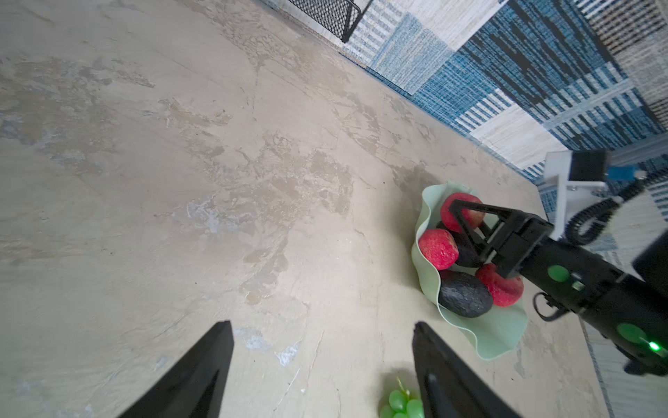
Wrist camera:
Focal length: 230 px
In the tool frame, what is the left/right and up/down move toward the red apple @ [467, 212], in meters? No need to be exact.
right 0.21 m / down 0.07 m
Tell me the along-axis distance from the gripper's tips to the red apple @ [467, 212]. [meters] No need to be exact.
0.22 m
